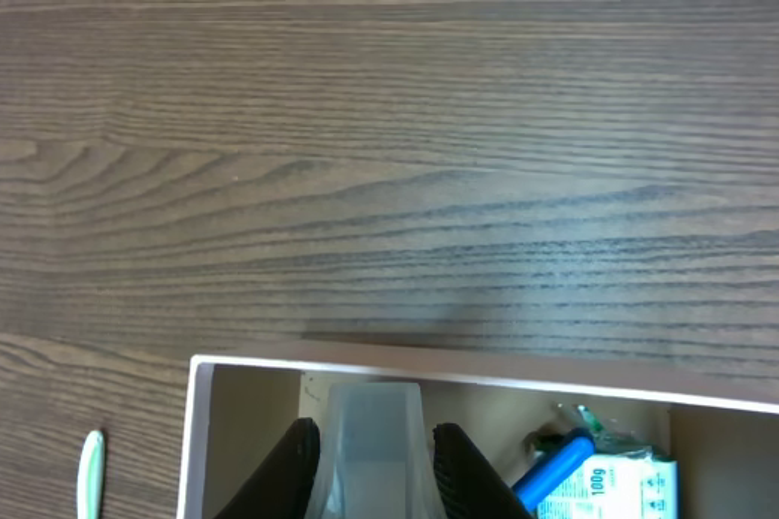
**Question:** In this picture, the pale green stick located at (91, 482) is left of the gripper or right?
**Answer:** left

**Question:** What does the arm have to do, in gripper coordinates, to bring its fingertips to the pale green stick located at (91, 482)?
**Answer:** 16.5cm to the left, 15.6cm down, 12.1cm forward.

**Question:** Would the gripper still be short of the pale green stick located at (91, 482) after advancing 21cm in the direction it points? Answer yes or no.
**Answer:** No.

